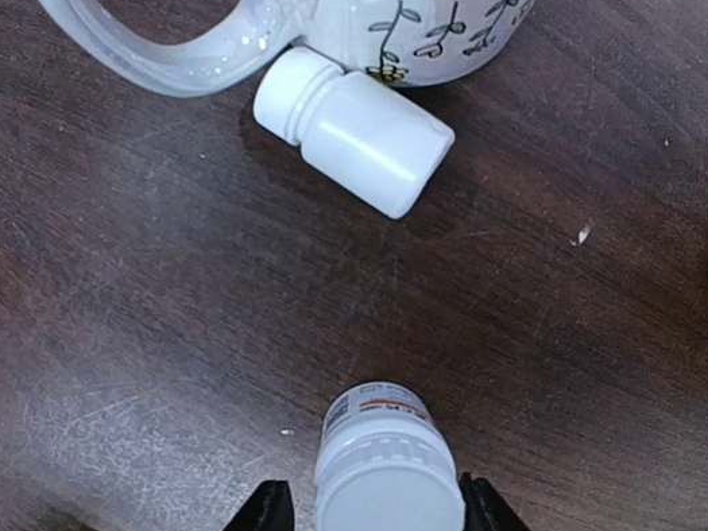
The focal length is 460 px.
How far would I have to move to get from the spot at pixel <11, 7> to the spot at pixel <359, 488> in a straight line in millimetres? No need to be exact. About 224 millimetres apart.
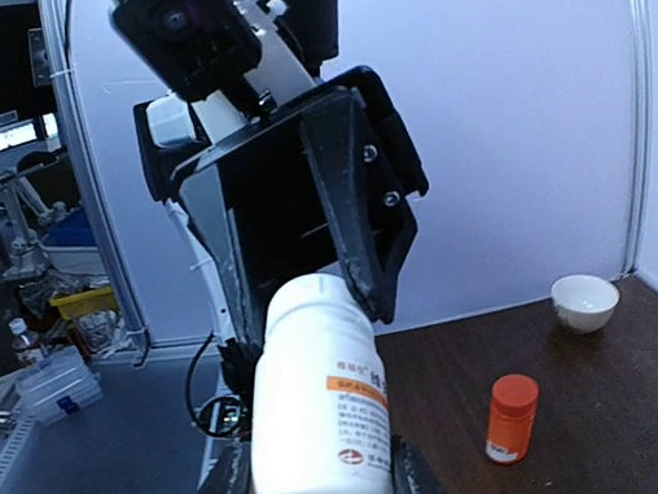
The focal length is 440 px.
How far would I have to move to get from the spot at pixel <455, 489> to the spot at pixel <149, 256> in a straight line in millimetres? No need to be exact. About 598 millimetres apart.
